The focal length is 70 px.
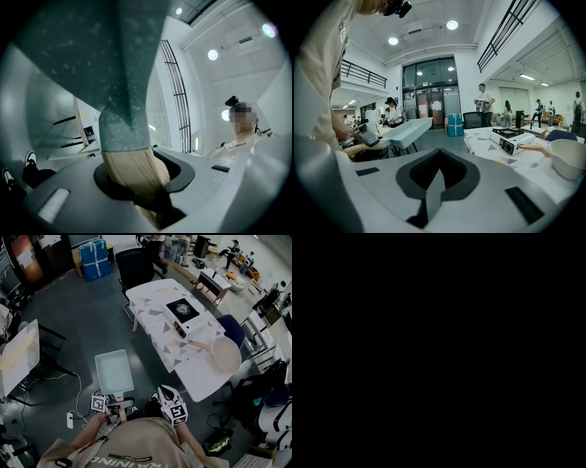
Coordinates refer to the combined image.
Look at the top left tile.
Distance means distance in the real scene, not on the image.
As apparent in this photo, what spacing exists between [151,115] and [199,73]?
3635mm

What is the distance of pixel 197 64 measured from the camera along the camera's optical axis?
2684 mm

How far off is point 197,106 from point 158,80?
8.527ft

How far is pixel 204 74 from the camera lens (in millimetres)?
2604

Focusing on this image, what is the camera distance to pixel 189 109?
3.02m

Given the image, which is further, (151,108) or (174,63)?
(151,108)

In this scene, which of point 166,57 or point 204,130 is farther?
point 204,130

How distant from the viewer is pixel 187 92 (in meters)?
2.96

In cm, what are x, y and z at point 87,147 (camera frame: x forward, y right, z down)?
(54.0, -59.3, 32.6)

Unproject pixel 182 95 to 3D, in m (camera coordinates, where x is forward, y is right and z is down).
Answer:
(2.756, 1.613, -0.906)

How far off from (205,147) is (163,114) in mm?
3773

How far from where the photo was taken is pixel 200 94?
304.7 cm

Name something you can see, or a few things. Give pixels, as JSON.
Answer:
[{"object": "wooden handle", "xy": [132, 171]}]

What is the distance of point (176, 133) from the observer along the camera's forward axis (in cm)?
254.4

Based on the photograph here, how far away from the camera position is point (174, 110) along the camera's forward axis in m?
2.47

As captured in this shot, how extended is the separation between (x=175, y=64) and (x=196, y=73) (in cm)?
137.7

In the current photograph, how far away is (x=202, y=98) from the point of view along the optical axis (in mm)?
3019
